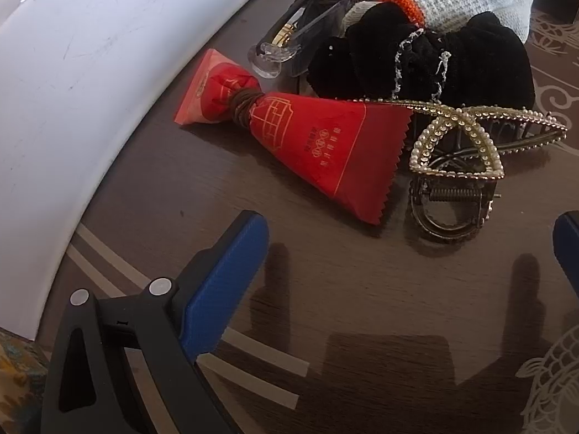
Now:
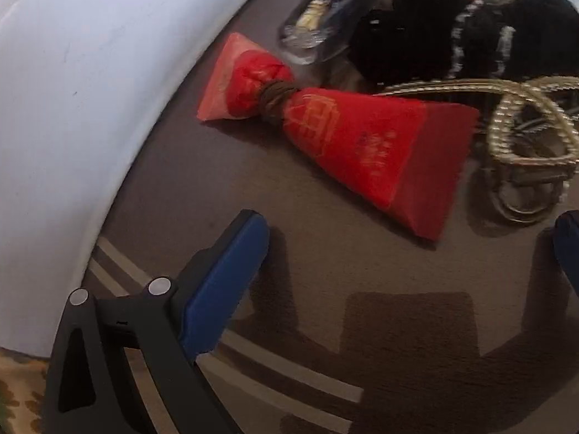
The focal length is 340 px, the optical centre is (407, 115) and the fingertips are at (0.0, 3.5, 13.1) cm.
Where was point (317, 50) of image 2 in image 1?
[282, 66]
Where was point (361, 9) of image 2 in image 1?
[323, 33]
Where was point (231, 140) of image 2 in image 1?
[204, 142]
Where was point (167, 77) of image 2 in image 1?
[151, 85]
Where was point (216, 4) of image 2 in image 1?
[197, 24]
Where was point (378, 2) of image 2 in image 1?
[336, 28]
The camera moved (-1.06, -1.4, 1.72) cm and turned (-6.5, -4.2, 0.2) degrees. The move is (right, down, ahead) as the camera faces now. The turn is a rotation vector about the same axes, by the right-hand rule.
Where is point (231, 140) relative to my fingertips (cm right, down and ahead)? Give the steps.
Match in image 1: (204, 142)
Lens distortion: large, but it has little effect on this depth
Without the rotation = (204, 142) rotated by (6.5, 4.2, -0.2) degrees = (237, 104)
Parallax in y = 104 - 140 = -36 px
Pixels from centre = 104 - 115 = -11 px
Depth = (focal length · move down - pixels from centre · move ahead) / parallax = (340 · (-1.4) - (-11) · 1.72) / (-36) = (-476 - (-18.92)) / (-36) = -457.08 / (-36) = 12.7 cm
Right of the camera ≈ -7.3 cm
Down from the camera ≈ 1.1 cm
Offset = (right, down, depth) - fingertips = (-7.3, 1.1, 12.7) - (0.0, 3.5, 13.1) = (-7.3, -2.4, -0.4) cm
Between the fingers? no
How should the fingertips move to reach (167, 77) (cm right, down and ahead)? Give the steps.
Match in image 1: (151, 85)
Lens distortion: large, but it has little effect on this depth
Without the rotation = (151, 85) rotated by (6.5, 4.2, -0.2) degrees = (184, 49)
Parallax in y = 49 - 77 = -28 px
Pixels from centre = 49 - 115 = -66 px
Depth = (focal length · move down - pixels from centre · move ahead) / parallax = (340 · (-1.4) - (-66) · 1.72) / (-28) = (-476 - (-113.52)) / (-28) = -362.48 / (-28) = 12.9 cm
Right of the camera ≈ -11.2 cm
Down from the camera ≈ -1.8 cm
Offset = (right, down, depth) - fingertips = (-11.2, -1.8, 12.9) - (0.0, 3.5, 13.1) = (-11.2, -5.3, -0.2) cm
Between the fingers? no
